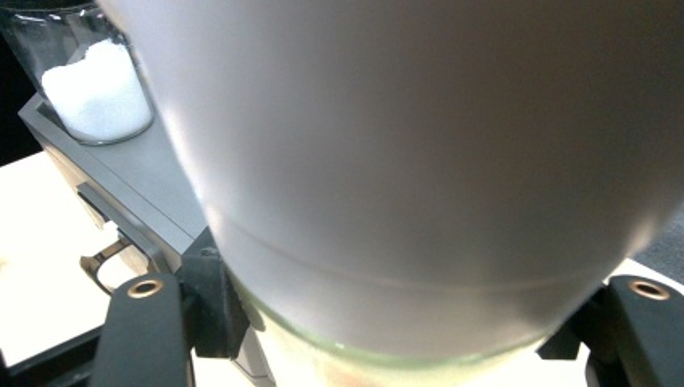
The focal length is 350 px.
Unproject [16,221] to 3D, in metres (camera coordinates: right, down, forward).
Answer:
(-0.300, 0.026, 0.322)

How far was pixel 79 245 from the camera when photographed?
12.22 inches

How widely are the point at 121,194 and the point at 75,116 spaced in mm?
73

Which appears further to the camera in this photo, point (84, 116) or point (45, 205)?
point (45, 205)

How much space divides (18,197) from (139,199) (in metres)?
0.236

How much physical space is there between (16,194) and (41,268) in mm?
108

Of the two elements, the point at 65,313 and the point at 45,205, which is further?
the point at 45,205

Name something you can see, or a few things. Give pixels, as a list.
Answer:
- container [404,162]

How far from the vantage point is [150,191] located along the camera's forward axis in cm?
21.6

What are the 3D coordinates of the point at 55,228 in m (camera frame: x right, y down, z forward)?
(-0.264, 0.032, 0.322)

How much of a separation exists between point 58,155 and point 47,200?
0.485ft

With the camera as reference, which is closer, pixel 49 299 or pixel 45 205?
pixel 49 299

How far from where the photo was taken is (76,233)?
32.0 centimetres

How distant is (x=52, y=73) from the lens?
0.727ft

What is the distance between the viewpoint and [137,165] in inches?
9.09

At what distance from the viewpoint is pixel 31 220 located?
32.5 centimetres

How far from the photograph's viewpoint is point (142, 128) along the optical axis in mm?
253

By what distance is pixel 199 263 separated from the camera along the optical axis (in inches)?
2.91
